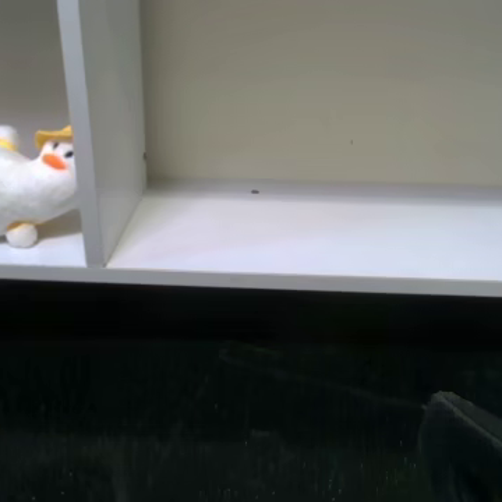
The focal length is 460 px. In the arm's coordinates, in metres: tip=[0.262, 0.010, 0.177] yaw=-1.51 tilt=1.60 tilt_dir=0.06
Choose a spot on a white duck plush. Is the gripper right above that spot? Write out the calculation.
White duck plush: at (2, 193)
Spot straight below the gripper: below the image
Offset right in the image ≈ -0.157 m
Offset up in the image ≈ 0.248 m
Image right, in the arm's axes = (cos(yaw), sin(yaw)) = (cos(-1.51), sin(-1.51)) = (0.061, -0.998)
Image up, in the arm's axes = (-sin(yaw), cos(yaw)) = (0.998, 0.061)
Move = offset right * image right + offset up * image up = -0.157 * (0.061, -0.998) + 0.248 * (0.998, 0.061) = (0.238, 0.172) m
Goal = tip + move = (0.262, 0.010) + (0.238, 0.172) = (0.500, 0.182) m
Length of the move = sqrt(0.238^2 + 0.172^2) = 0.294 m
Lined up (within 0.02 m)? 0.294 >= 0.02, so no
